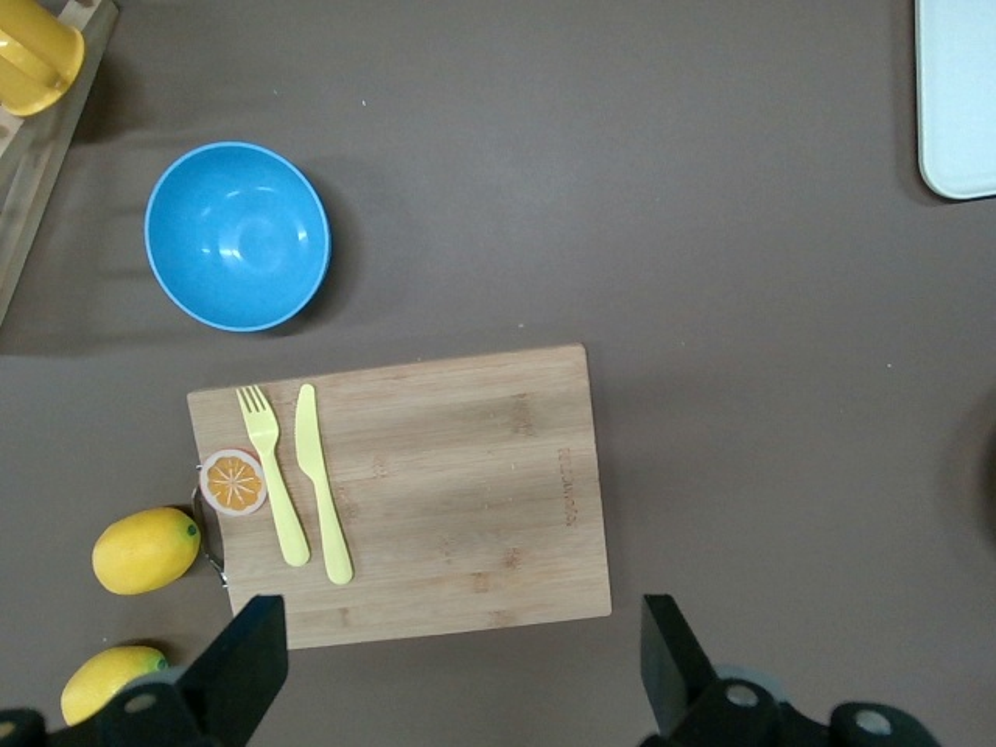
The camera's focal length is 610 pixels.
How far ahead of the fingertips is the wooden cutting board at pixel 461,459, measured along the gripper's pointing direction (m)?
0.336 metres in the pointing direction.
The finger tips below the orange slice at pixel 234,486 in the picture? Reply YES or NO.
YES.
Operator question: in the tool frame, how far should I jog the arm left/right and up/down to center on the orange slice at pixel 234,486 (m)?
To line the gripper up with the orange slice at pixel 234,486 in its own frame, it should move 0.215 metres left and 0.056 metres down.
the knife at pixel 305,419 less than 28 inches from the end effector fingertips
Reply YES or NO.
YES
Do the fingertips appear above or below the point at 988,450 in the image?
The fingertips appear below the point at 988,450 in the image.
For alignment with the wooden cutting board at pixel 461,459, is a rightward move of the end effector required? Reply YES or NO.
NO
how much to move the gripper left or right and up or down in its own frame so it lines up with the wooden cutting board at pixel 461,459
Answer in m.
Move the gripper 0.025 metres left and 0.033 metres down.
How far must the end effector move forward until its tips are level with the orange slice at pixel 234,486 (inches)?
13.2 inches in the pointing direction.
